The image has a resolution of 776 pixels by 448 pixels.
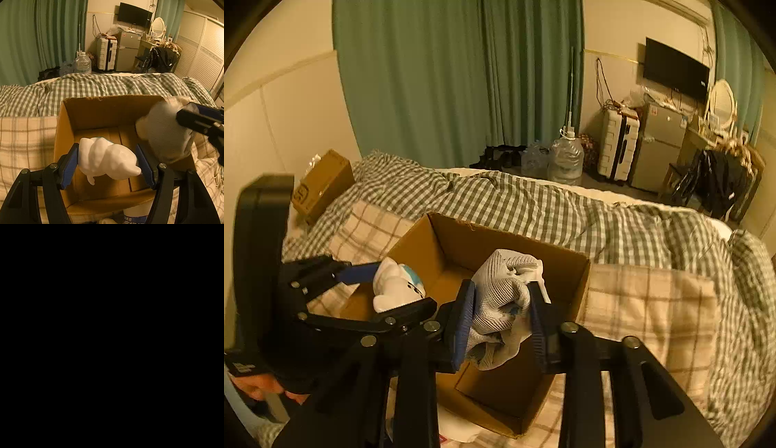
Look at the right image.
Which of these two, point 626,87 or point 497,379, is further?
point 626,87

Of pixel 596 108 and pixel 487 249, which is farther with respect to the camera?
pixel 596 108

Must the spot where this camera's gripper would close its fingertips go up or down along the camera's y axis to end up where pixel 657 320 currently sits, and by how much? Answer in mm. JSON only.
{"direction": "down", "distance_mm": 85}

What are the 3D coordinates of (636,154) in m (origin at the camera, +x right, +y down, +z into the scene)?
(1.091, -0.599, 1.364)

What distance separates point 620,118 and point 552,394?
1704 millimetres

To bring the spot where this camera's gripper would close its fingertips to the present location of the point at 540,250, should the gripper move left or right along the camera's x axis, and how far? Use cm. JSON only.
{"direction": "right", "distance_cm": 4.3}

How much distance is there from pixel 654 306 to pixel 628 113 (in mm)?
1675

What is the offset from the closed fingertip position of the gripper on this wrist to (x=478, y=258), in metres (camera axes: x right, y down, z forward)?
(-0.031, 0.002, 0.164)

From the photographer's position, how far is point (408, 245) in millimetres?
263

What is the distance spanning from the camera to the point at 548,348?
0.069 metres

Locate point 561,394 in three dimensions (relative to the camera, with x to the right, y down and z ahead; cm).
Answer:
(7.2, 19.1, 18.4)

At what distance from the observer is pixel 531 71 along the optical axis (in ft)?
4.884

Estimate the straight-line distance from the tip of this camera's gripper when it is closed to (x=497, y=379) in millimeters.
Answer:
164

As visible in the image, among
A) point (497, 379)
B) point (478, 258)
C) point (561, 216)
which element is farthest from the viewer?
point (561, 216)

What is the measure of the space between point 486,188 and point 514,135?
1.675 metres

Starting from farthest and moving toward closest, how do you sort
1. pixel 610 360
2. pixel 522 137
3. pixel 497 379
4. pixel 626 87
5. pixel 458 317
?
1. pixel 522 137
2. pixel 626 87
3. pixel 497 379
4. pixel 458 317
5. pixel 610 360

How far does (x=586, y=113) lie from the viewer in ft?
5.267

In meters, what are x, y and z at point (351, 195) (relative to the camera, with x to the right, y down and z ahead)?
(-0.399, -0.092, 0.464)

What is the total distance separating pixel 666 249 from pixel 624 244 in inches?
3.44

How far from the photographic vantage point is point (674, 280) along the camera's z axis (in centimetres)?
23.2

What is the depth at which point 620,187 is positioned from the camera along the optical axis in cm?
156.0

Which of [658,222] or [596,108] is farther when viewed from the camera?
[596,108]

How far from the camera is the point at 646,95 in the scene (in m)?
1.207

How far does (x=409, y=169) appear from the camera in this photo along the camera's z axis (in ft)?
1.869

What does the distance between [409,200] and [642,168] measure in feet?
5.497

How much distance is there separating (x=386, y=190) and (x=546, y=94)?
5.744 ft

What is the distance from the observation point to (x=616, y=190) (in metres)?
1.547
